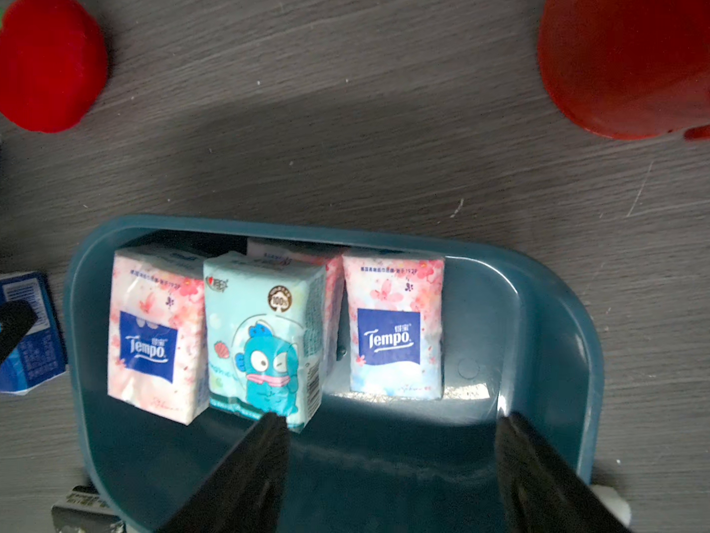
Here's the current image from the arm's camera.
**Is it wrong to say the pink floral pack seen at x=393, y=284 isn't to the left of the teal pack seen at x=264, y=297?**
no

**Suppose wrapping paper unrolled sideways across the frame reached the pink floral pack seen at x=393, y=284 first and the teal pack seen at x=264, y=297 second. Which edge, right or left, did it start at?**
right

